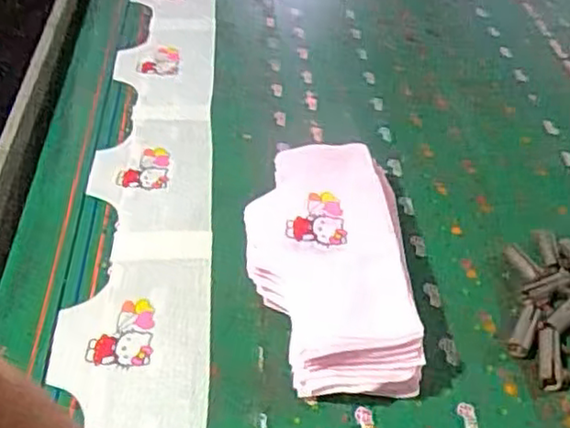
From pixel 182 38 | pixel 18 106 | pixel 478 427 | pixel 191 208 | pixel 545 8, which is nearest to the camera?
pixel 478 427

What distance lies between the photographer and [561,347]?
0.700 metres

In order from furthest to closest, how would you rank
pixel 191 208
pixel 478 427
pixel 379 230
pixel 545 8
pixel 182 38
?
pixel 545 8
pixel 182 38
pixel 191 208
pixel 379 230
pixel 478 427

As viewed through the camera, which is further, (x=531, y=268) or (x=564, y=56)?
(x=564, y=56)

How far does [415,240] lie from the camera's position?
2.693 ft

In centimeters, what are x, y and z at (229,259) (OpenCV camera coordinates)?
(-6.4, 5.2, 77.4)

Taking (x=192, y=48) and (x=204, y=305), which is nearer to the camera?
(x=204, y=305)

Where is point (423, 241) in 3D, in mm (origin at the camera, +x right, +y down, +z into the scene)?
(169, 33, 818)

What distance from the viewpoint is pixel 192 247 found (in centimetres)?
79.2

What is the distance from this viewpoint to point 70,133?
0.956 metres

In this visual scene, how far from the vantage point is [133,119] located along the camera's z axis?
985mm

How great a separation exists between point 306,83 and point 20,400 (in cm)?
75.4

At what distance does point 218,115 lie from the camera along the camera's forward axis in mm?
1007

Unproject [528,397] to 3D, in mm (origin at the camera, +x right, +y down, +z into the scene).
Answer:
(241, 182, 664)

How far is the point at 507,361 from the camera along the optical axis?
0.694 m

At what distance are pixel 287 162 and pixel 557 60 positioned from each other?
0.650 meters

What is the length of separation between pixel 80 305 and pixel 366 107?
0.538 meters

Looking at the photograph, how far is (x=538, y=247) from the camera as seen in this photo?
0.803 m

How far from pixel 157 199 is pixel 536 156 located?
0.546 meters

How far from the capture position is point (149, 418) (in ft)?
2.076

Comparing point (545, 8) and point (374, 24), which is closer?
point (374, 24)

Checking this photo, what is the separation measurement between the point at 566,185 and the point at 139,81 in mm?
655

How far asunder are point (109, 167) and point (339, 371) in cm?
43.4
